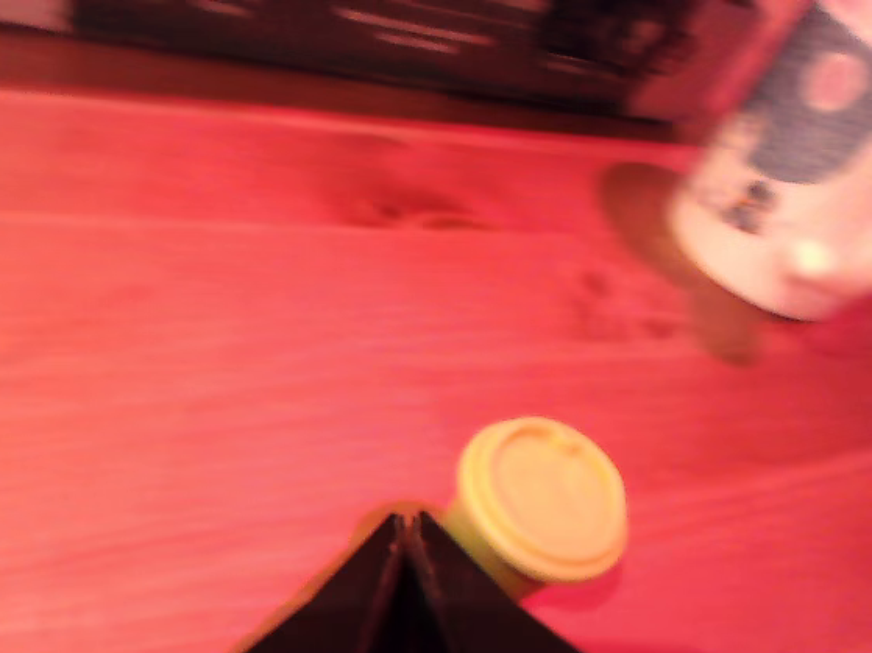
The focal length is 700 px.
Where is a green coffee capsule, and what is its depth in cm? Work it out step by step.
Pixel: (543, 499)
Edges: (473, 438), (604, 573)
Size in pixels = sqrt((604 - 473)**2 + (573 - 438)**2) = 188 px
Actual size ~ 3.0 cm
Depth = focal length * actual size / size in pixels = 700 * 3.0 / 188 = 11.2 cm
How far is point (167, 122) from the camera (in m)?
0.20
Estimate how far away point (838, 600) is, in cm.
17.3
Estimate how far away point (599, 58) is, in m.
0.28
